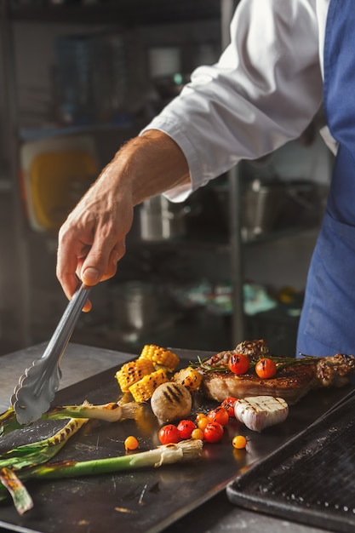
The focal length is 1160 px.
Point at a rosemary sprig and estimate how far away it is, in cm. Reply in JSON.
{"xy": [277, 362], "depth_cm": 160.9}
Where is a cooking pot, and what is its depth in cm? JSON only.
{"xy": [162, 219], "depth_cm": 303.1}
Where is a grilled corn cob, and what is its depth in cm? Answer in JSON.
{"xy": [160, 357], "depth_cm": 167.0}
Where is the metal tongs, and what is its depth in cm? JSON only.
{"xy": [47, 365], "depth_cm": 150.3}
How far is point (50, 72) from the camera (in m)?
3.259
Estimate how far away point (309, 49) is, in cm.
183.8
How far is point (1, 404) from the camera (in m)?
1.611
